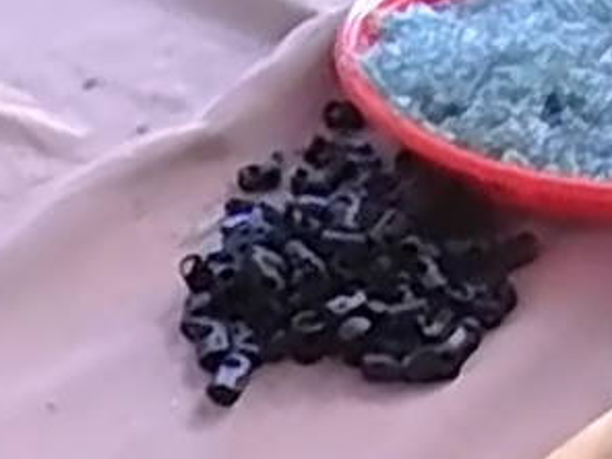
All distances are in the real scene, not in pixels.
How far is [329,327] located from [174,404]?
6.8cm

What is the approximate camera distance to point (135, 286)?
2.040ft

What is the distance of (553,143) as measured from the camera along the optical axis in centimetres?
65.6

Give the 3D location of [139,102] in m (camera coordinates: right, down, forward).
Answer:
(-0.086, -0.067, 0.771)

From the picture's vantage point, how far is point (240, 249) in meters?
0.621

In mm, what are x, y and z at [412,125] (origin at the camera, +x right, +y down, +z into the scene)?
(49, -48, 654)

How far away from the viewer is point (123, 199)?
2.198 feet

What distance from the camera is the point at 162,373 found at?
58.2 cm

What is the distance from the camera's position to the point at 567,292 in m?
0.606

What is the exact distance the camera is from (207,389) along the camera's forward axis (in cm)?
56.5

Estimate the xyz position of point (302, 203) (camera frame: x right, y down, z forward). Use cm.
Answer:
(-0.1, -1.1, 63.1)

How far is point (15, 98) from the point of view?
0.759 m

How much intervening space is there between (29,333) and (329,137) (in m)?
0.188

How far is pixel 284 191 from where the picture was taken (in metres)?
0.682

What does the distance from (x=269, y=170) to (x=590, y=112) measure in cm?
15.7
